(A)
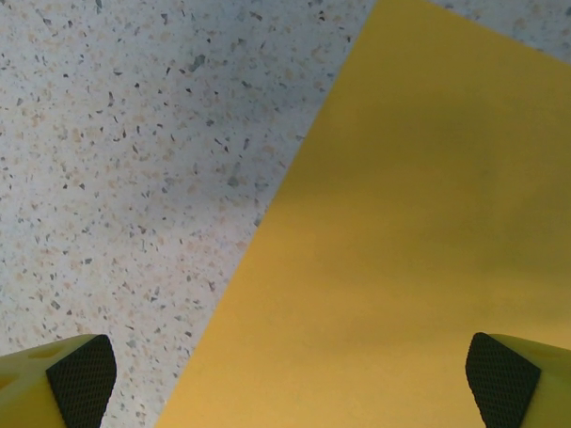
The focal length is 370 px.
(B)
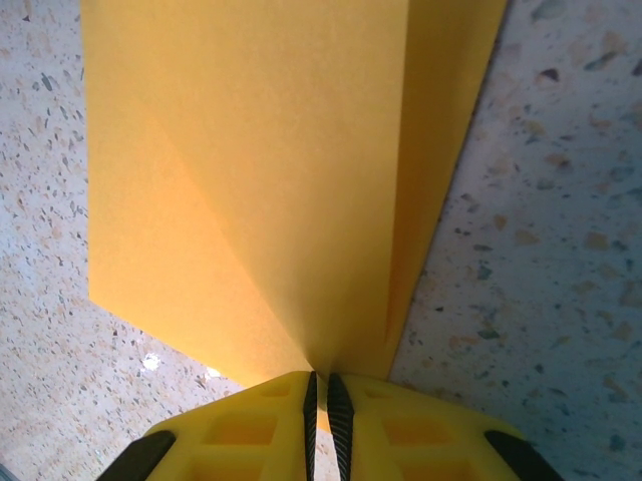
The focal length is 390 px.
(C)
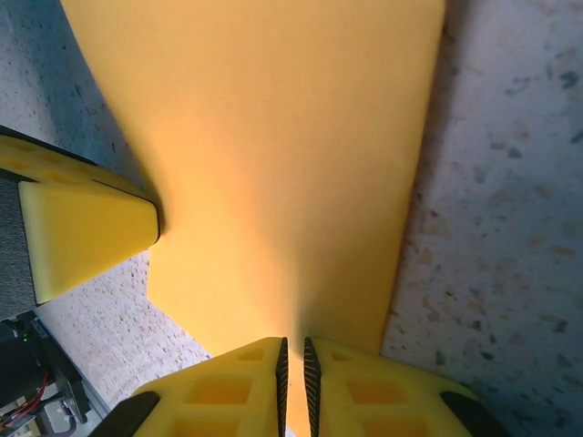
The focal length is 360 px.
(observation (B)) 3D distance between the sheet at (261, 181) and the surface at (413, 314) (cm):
4.1
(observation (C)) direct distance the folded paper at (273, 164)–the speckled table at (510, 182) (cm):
4.6
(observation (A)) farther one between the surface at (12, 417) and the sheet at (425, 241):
sheet at (425, 241)
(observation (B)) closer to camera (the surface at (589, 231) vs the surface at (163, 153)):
surface at (589, 231)
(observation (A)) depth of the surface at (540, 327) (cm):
11.4
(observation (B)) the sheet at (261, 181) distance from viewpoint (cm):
8.1
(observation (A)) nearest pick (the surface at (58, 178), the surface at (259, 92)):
surface at (259, 92)
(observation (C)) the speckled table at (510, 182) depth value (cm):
5.1
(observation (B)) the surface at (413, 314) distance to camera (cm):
7.6
